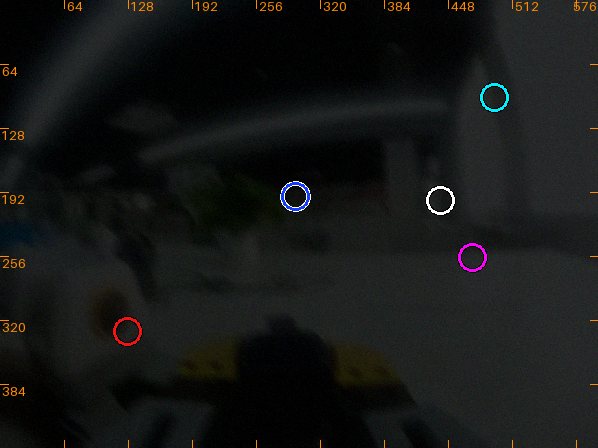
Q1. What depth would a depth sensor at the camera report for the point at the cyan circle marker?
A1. approx. 6.5 ft

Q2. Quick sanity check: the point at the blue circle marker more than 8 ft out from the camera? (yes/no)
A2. yes

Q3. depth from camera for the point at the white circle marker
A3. approx. 14.7 ft

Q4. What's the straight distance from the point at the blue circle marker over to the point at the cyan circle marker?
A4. approx. 12.5 ft

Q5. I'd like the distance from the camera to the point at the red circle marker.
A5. approx. 0.4 ft

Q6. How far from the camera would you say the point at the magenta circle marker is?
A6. approx. 2.5 ft

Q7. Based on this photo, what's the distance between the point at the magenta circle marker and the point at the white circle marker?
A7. approx. 14.1 ft

